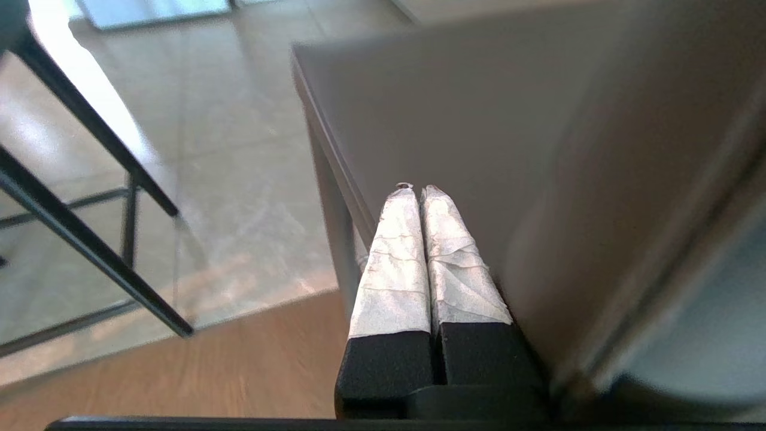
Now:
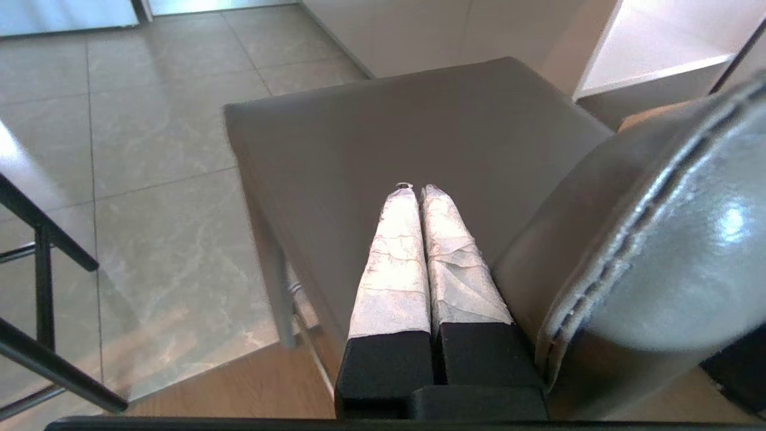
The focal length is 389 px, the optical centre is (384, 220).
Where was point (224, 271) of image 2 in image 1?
[285, 224]
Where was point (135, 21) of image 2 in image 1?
[227, 7]
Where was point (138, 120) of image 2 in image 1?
[222, 92]
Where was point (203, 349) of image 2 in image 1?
[260, 291]
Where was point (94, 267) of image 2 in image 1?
[175, 213]
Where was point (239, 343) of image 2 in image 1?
[292, 288]
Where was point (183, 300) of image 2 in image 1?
[247, 247]
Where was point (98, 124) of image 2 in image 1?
[189, 95]
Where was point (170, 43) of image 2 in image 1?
[255, 25]
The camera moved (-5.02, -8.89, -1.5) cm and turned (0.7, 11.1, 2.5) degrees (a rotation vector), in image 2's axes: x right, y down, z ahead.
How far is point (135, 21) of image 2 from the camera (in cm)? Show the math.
In image 1: (227, 7)
Lens distortion: small
Without the rotation = (227, 7) rotated by (-0.7, -11.1, -2.5) degrees = (122, 0)
Parallax in y = 0 - 21 = -21 px
Pixels from centre = 0 - 220 = -220 px
Depth = (focal length * move down - pixels from centre * move ahead) / parallax = (389 * (-8.89) - (-220) * (-1.5)) / (-21) = (-3458.21 - 330) / (-21) = -3788.21 / (-21) = 180.4 cm
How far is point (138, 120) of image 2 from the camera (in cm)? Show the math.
In image 1: (222, 92)
Lens distortion: small
Without the rotation = (222, 92) rotated by (-0.7, -11.1, -2.5) degrees = (119, 93)
Parallax in y = 93 - 120 = -27 px
Pixels from centre = 93 - 220 = -127 px
Depth = (focal length * move down - pixels from centre * move ahead) / parallax = (389 * (-8.89) - (-127) * (-1.5)) / (-27) = (-3458.21 - 190.5) / (-27) = -3648.71 / (-27) = 135.1 cm
